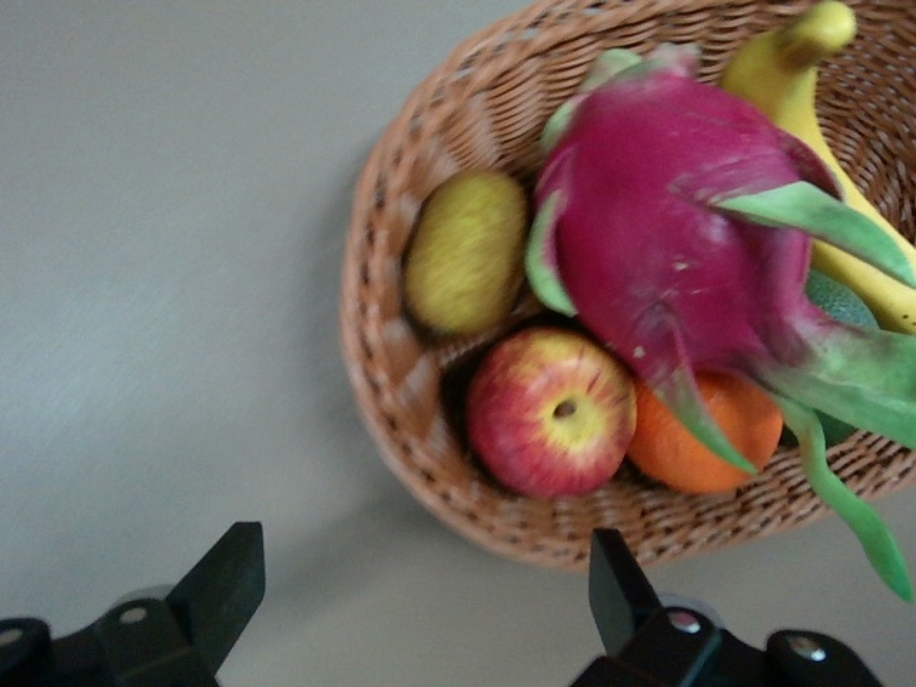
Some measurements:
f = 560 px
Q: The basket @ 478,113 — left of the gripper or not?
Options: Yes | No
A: No
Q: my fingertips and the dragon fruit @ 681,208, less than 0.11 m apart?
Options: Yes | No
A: No
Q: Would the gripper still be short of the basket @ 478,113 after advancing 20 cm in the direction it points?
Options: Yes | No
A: No
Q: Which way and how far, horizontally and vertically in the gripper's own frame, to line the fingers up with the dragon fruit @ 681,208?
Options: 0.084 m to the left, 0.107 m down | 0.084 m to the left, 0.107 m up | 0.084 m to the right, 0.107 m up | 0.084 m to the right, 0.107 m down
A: 0.084 m to the right, 0.107 m up
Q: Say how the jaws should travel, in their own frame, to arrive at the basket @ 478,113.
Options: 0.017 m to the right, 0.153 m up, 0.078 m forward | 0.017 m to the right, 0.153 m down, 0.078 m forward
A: 0.017 m to the right, 0.153 m up, 0.078 m forward
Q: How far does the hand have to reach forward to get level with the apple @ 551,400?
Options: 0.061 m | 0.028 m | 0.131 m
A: 0.061 m
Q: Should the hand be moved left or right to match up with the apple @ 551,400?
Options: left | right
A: right
